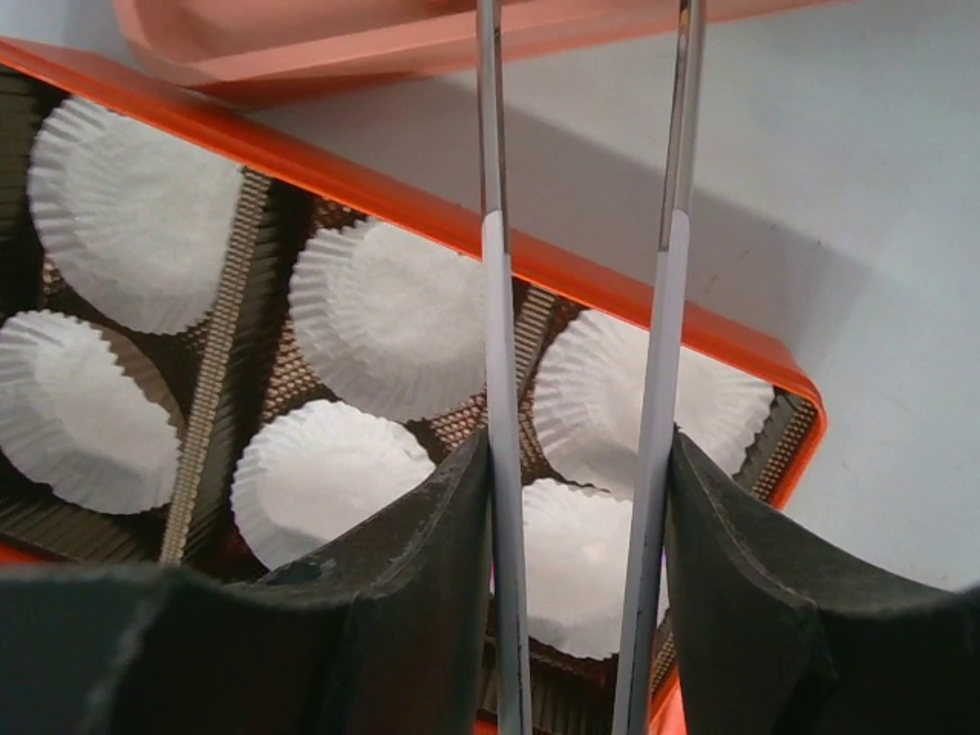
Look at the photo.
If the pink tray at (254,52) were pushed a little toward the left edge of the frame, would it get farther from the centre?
yes
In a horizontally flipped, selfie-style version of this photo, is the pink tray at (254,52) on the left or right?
right
